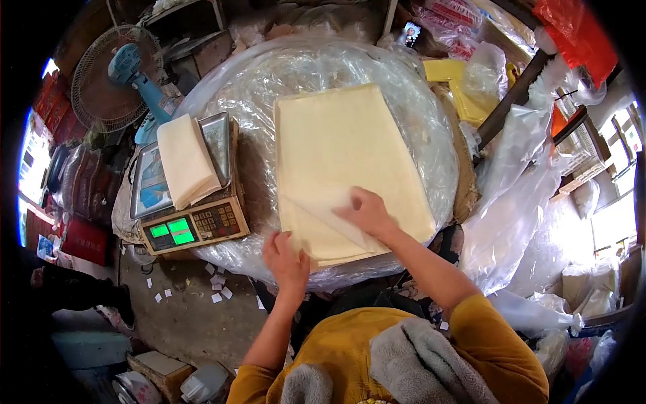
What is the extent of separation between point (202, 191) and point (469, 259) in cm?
83.4

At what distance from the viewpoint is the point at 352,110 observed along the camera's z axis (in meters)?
0.559

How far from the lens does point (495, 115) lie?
0.386m

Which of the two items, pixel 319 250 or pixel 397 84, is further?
pixel 397 84

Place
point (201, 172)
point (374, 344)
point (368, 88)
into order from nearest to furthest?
point (374, 344) → point (201, 172) → point (368, 88)

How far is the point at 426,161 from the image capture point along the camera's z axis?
0.542 meters

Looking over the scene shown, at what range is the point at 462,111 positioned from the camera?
497 millimetres

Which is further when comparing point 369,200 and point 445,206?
point 445,206

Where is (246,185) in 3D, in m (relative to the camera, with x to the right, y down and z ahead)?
(-0.234, -0.032, 0.510)

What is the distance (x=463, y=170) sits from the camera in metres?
0.471

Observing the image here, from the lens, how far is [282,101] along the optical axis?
560 mm

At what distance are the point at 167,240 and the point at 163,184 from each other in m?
0.144

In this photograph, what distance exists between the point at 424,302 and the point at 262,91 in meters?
0.825

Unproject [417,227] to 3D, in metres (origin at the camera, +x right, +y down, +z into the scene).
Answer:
(0.184, 0.067, 0.440)

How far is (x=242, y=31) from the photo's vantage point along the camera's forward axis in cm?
64.5

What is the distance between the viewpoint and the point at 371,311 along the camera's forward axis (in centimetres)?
38.6

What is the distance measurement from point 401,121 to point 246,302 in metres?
0.978

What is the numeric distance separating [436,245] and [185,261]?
1.091 m

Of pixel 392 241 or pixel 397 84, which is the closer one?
pixel 392 241

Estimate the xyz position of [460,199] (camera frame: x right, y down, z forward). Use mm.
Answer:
(338, 4, 492)

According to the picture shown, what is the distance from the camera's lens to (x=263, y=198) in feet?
1.637

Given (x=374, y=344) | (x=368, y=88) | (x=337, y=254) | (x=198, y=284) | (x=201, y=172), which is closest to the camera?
(x=374, y=344)

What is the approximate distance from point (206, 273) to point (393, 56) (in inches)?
49.08
